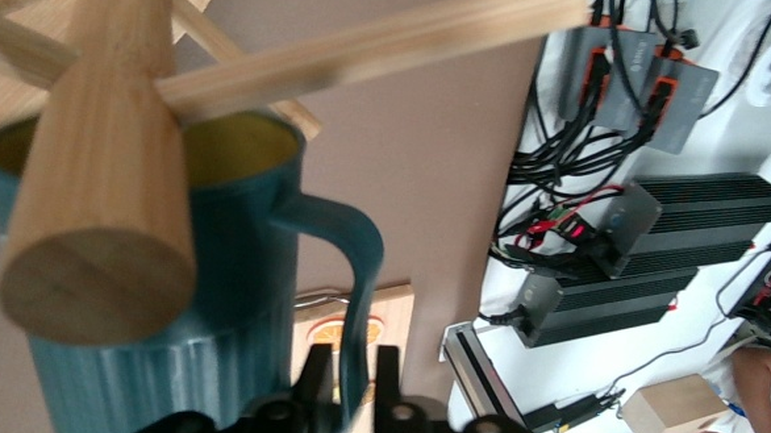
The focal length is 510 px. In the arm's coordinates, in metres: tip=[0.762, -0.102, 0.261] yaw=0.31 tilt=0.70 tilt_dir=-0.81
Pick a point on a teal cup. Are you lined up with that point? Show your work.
Teal cup: at (221, 357)
Where the gripper would land if lowered vertically: (353, 394)
Gap right in the image ≈ -0.033 m
Gap up in the image ≈ 0.042 m
Image right, in the arm's axes = (cos(yaw), sin(yaw)) = (cos(0.31), sin(0.31)) = (0.952, 0.305)
Image up, in the arm's axes = (-sin(yaw), cos(yaw)) = (-0.305, 0.952)
Move = gap right × image right + gap up × image up = -0.033 × (0.952, 0.305) + 0.042 × (-0.305, 0.952) = (-0.044, 0.030) m
Target = tip + move = (0.762, -0.102) + (-0.044, 0.030) = (0.718, -0.072) m
Distance to move = √((-0.044)² + 0.030²) = 0.053 m
Lined up (within 0.02 m)? 0.053 ≥ 0.02, so no
